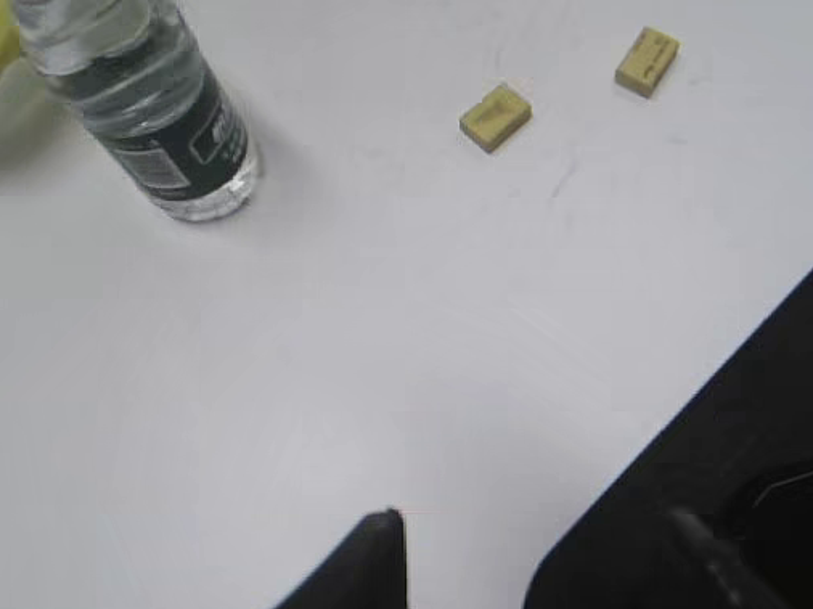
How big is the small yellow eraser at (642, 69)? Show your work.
True size ≈ 3.3 cm
Edges: (630, 88), (664, 36)
Size in pixels = √((664 − 630)² + (88 − 36)²) = 62 px
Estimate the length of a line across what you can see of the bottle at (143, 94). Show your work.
True size ≈ 5.3 cm
Edges: (87, 127), (202, 60)
Size in pixels = √((202 − 87)² + (127 − 60)²) = 133 px
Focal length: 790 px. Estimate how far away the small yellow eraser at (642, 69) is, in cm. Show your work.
Depth = focal length × true size ÷ size in pixels = 790 × 3.3 ÷ 62 = 42.0 cm
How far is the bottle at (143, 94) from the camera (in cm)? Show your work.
Depth = focal length × true size ÷ size in pixels = 790 × 5.3 ÷ 133 = 31.5 cm
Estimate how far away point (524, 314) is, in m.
0.378
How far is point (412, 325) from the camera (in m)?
0.378
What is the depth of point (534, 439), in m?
0.358
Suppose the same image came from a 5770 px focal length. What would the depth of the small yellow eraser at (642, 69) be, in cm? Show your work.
Depth = focal length × true size ÷ size in pixels = 5770 × 3.3 ÷ 62 = 307.1 cm
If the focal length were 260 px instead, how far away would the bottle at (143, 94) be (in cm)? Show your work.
Depth = focal length × true size ÷ size in pixels = 260 × 5.3 ÷ 133 = 10.4 cm
